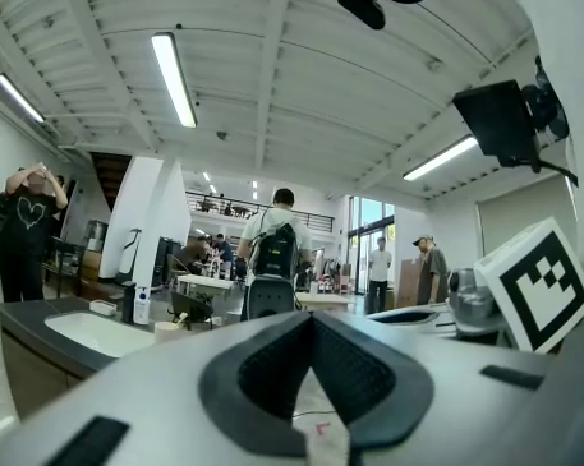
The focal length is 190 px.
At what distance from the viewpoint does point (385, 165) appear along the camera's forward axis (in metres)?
2.299

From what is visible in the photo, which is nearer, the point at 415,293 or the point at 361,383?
the point at 361,383

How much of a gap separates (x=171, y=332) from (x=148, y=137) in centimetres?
280.0

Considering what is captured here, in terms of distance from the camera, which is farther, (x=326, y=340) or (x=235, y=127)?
(x=235, y=127)

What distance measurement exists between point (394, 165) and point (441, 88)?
1.132 meters

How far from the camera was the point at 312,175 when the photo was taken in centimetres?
282.3

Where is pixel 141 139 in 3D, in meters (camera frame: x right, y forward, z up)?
(-2.275, 2.307, 1.341)

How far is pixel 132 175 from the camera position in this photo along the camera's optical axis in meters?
2.387

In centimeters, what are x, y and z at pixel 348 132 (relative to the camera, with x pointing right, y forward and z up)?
(61.3, 190.7, 112.1)

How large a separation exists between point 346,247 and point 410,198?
164.3 centimetres

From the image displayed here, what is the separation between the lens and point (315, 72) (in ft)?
4.102

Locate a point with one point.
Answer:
(312, 321)

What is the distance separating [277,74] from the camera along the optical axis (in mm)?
1317

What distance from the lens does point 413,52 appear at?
2.892 feet

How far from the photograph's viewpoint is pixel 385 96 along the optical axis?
1336 millimetres

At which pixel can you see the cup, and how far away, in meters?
(166, 328), 0.496 meters

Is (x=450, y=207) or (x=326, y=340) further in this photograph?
(x=450, y=207)

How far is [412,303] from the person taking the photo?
3137 millimetres

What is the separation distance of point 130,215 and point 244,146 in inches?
77.49
